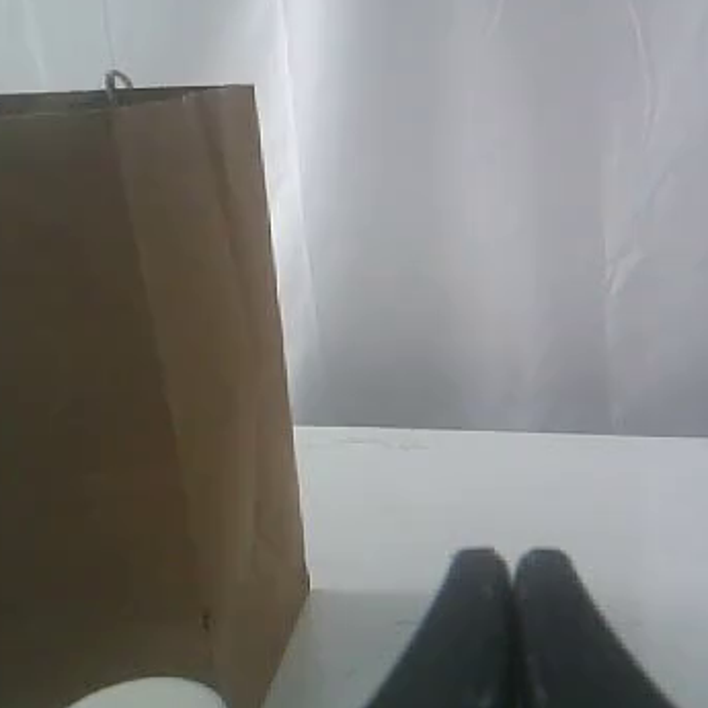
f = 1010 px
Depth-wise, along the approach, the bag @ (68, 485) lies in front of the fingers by 10 in.
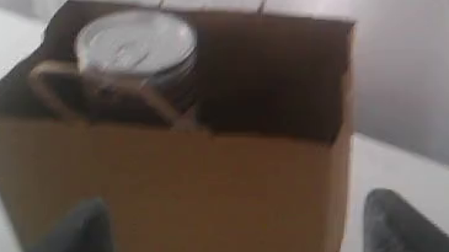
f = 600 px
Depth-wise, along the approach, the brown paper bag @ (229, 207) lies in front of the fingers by 8 in.
